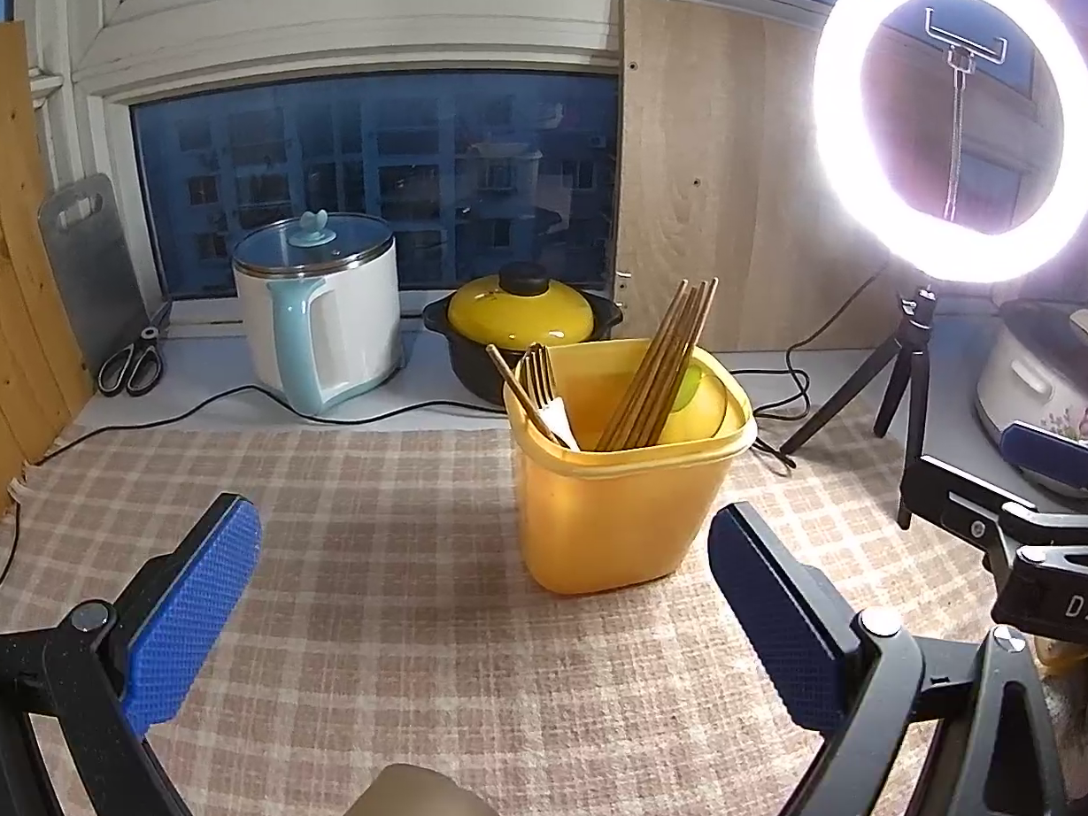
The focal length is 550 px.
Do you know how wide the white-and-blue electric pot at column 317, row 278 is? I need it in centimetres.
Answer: Approx. 15.7 centimeters
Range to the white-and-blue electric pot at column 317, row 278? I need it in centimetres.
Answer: Approx. 46.2 centimeters
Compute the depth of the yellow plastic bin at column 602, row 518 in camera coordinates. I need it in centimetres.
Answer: Approx. 29.4 centimeters
